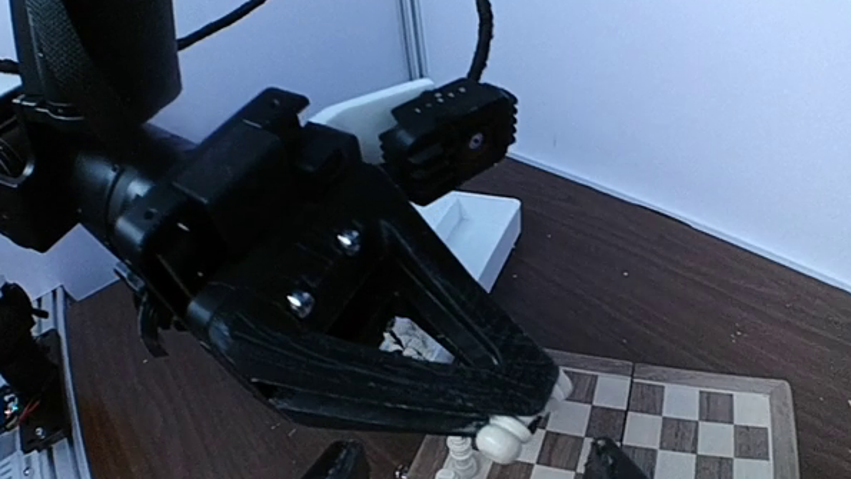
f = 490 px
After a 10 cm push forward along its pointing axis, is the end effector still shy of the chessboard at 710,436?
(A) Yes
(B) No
(A) Yes

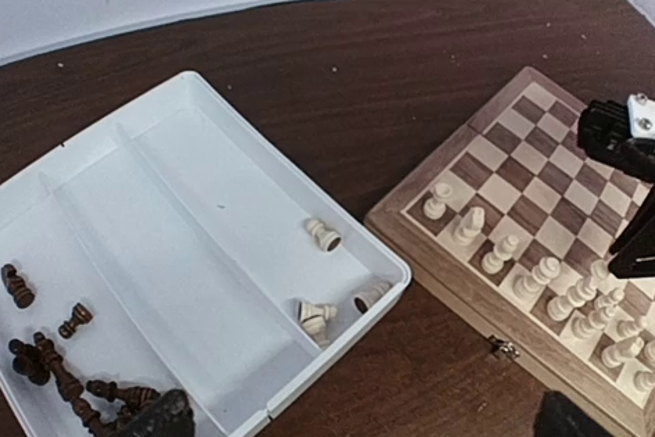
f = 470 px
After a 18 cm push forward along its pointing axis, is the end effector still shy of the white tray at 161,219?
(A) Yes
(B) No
(A) Yes

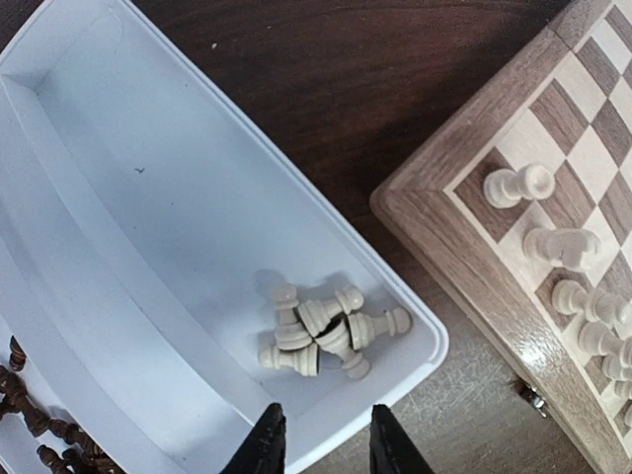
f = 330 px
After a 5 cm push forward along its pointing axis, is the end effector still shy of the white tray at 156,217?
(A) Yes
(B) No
(A) Yes

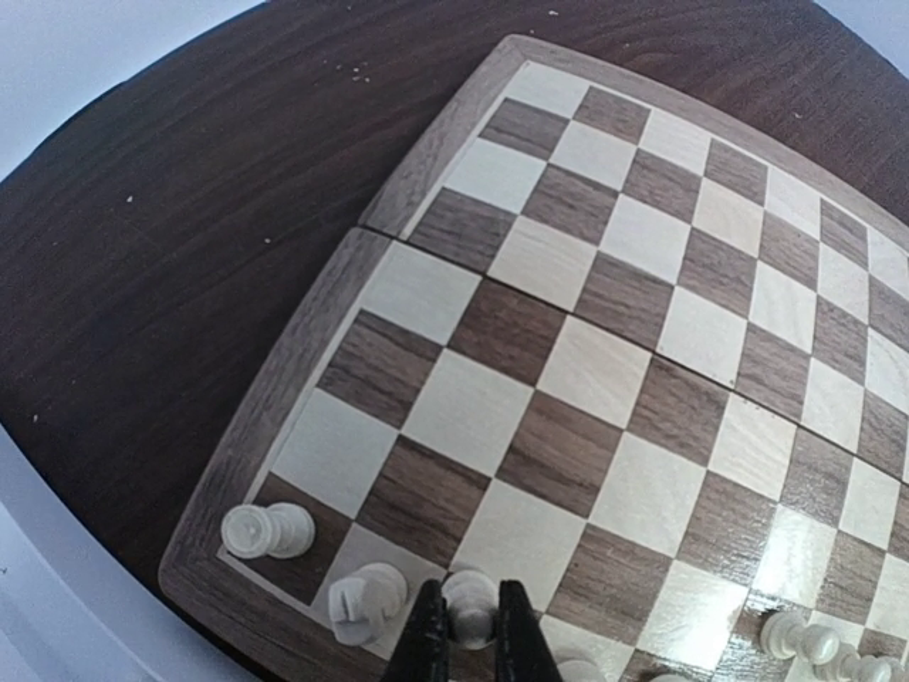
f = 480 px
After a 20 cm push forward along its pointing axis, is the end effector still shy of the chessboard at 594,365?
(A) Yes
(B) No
(B) No

